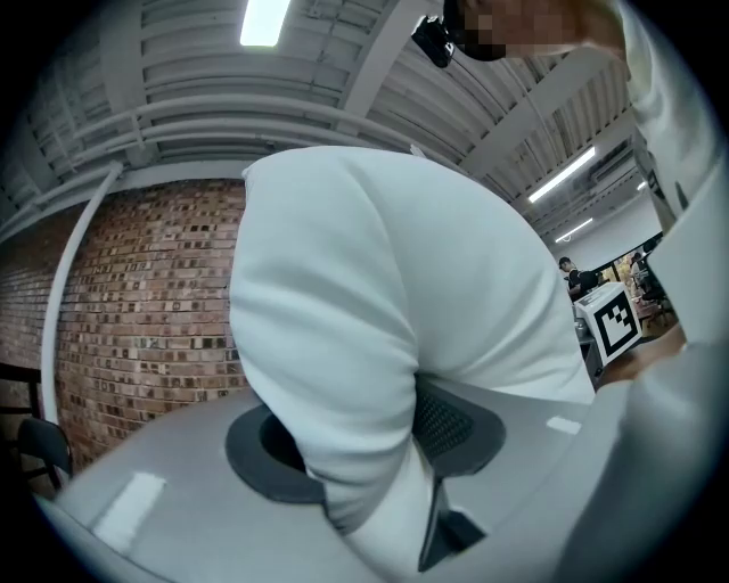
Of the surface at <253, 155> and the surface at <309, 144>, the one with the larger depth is the surface at <253, 155>.
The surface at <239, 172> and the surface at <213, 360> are 138 centimetres apart.
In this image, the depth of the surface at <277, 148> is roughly 135 centimetres.
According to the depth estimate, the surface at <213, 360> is 61 centimetres from the camera.
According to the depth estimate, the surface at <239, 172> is 104 centimetres from the camera.
